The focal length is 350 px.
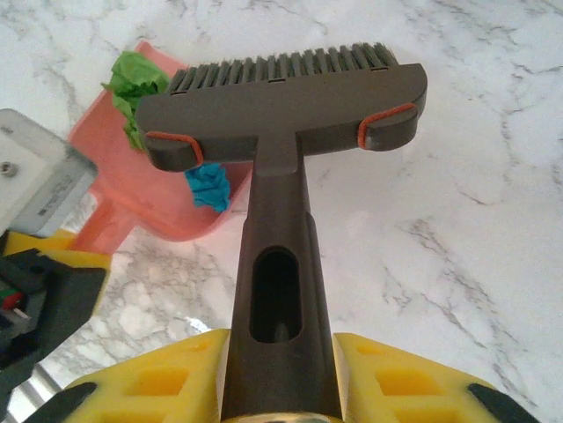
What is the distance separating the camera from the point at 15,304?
5.87 inches

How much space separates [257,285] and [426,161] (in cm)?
18.6

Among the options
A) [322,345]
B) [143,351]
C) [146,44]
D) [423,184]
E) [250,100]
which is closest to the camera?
[322,345]

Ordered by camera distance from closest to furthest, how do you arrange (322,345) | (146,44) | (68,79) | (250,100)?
(322,345), (250,100), (146,44), (68,79)

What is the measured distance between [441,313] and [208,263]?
16.5 centimetres

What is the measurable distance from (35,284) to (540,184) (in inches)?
11.26

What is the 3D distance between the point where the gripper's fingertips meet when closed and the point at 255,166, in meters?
0.07

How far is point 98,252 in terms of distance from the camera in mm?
238

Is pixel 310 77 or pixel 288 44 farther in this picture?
pixel 288 44

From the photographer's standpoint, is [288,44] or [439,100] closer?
[439,100]

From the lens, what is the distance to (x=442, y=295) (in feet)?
0.72

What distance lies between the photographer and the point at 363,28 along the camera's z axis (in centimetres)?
25.7

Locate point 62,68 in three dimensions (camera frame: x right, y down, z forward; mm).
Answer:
(-207, -138, 325)

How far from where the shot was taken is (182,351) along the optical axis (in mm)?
77

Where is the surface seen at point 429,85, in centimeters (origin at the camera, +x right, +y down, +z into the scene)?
(10.3, -9.0, 23.9)

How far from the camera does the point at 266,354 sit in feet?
0.24

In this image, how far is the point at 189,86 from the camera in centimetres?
18.1

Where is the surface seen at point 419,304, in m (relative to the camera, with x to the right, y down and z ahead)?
(0.089, 0.058, 0.222)

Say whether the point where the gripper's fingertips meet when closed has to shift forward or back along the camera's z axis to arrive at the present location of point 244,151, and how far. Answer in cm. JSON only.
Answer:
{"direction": "forward", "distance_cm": 5.6}

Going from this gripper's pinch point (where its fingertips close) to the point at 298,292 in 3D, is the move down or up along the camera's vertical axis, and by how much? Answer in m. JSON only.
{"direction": "up", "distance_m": 0.017}

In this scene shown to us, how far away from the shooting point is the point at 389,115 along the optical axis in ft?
0.47

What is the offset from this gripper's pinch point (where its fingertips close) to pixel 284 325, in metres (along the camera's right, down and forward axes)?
(0.000, -0.009, -0.009)

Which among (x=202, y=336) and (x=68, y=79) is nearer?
(x=202, y=336)

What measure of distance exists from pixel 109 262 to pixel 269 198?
15.9 cm

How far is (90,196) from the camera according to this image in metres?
0.30

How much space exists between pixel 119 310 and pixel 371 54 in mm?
256

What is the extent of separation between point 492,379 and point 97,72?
1.276 ft
